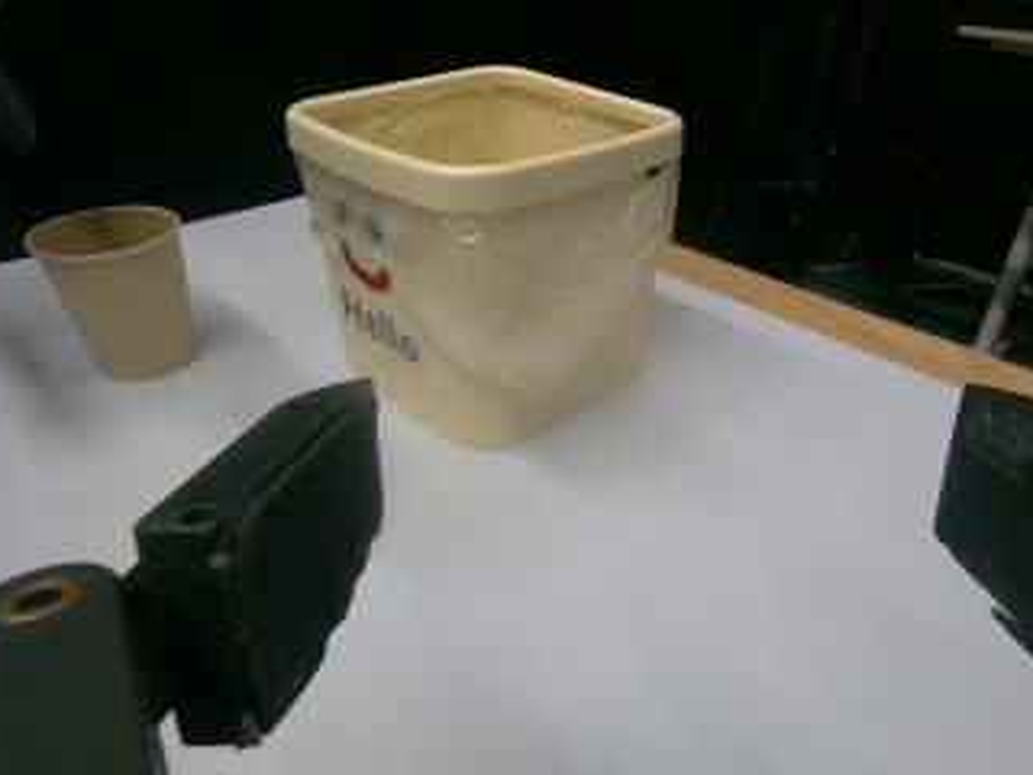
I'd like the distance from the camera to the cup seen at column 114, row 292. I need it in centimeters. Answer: about 36.6 cm
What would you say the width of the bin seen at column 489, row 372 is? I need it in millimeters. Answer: about 184 mm
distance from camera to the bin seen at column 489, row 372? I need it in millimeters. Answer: about 332 mm
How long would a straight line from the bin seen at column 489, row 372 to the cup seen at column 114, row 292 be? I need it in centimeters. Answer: about 20.9 cm
